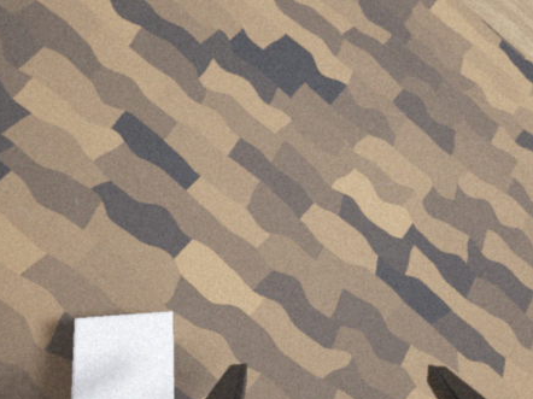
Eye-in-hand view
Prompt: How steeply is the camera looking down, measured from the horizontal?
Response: 67°

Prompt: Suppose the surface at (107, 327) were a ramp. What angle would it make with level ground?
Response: 0°

